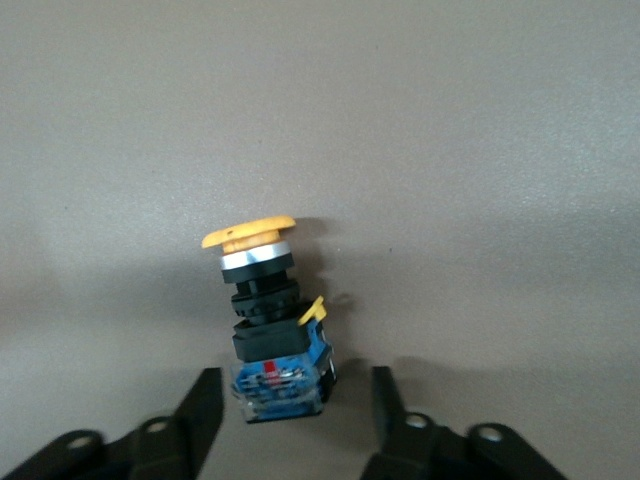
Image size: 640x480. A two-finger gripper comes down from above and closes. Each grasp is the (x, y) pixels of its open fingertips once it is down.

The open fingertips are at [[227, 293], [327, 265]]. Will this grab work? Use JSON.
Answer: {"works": true}

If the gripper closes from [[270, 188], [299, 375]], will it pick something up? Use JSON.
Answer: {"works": false, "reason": "finger_hits_object"}

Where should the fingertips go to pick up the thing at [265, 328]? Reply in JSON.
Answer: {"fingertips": [[228, 317], [355, 304]]}

